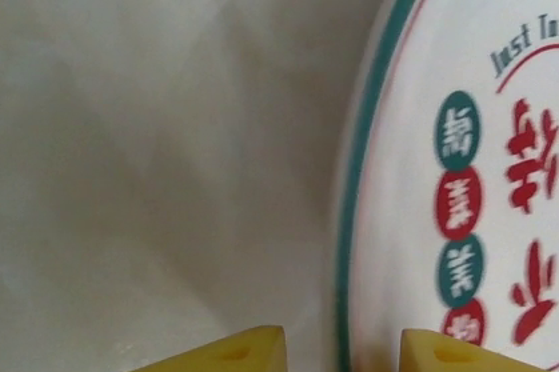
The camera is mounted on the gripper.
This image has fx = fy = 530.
**In order to align with the round plate at (551, 174), should the arm translate left or right? Answer in a sentence.**
Horizontally, the round plate at (551, 174) is offset from the gripper to the right.

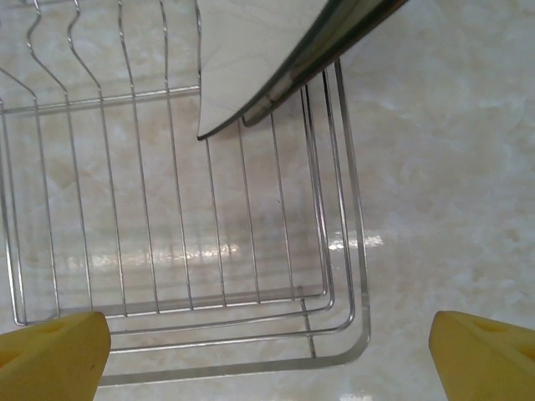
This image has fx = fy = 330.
**In order to align with the metal bar at (130, 78), should the arm translate left or right? Answer in a sentence.**
Horizontally, the metal bar at (130, 78) is offset from the gripper to the left.

